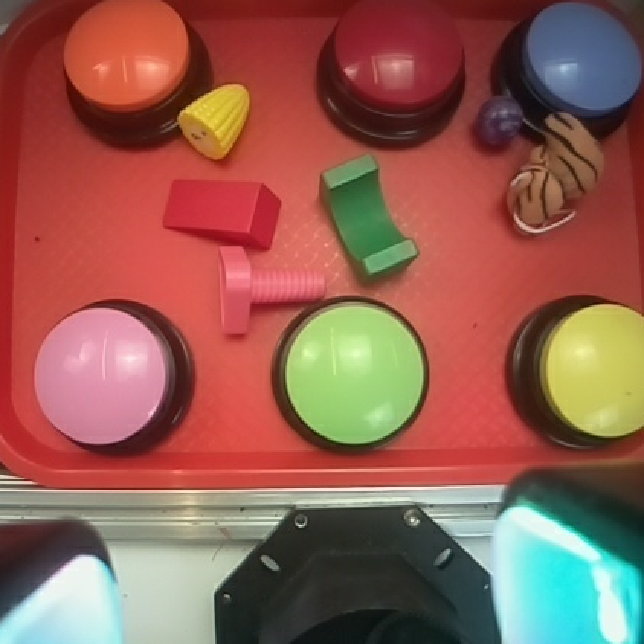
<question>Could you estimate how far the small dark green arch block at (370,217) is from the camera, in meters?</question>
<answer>It's roughly 0.283 meters from the lens.</answer>
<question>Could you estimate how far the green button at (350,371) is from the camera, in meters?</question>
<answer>It's roughly 0.258 meters from the lens.</answer>
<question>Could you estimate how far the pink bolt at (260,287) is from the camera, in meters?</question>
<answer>It's roughly 0.269 meters from the lens.</answer>
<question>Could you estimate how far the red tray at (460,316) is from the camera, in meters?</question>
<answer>It's roughly 0.292 meters from the lens.</answer>
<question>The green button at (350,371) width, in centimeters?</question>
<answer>It measures about 8.2 centimeters.</answer>
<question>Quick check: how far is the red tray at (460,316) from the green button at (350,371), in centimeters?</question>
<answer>Roughly 8.1 centimeters in a straight line.</answer>
